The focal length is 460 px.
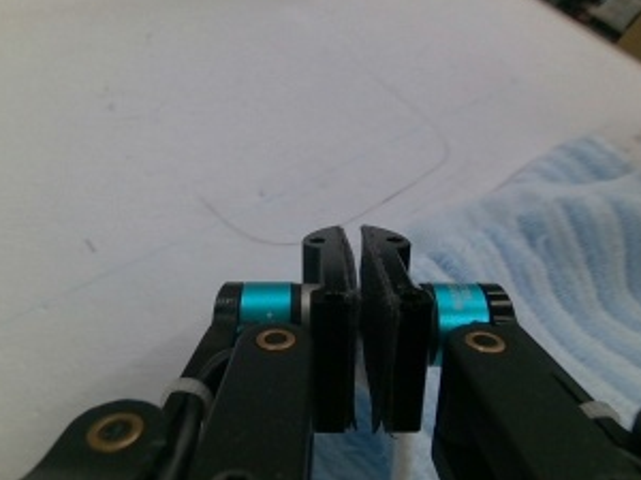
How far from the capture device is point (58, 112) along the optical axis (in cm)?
17.2

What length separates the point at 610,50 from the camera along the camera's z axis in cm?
47.2

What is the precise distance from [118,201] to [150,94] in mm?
65

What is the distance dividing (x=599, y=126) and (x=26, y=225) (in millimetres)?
355

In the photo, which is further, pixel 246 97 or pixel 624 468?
pixel 246 97

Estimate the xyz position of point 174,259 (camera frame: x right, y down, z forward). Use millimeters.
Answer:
(-47, 6, 147)

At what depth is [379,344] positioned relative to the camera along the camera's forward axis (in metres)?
0.083

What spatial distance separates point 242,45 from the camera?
0.245 m

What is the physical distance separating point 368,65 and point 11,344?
9.25 inches

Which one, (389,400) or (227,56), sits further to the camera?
(227,56)

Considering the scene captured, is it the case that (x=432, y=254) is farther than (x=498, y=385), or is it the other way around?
(x=432, y=254)

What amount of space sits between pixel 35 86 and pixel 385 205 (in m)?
0.148

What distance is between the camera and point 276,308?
8.2 centimetres

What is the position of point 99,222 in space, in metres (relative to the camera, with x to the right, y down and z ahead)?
(-0.071, -0.006, 0.146)

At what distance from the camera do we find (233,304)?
82 millimetres

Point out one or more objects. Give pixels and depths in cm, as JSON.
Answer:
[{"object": "white mat", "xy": [88, 150], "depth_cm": 16.5}, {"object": "blue striped towel", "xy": [603, 254], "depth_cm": 19.0}]

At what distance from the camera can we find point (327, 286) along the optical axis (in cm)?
8.2

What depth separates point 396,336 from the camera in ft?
0.254
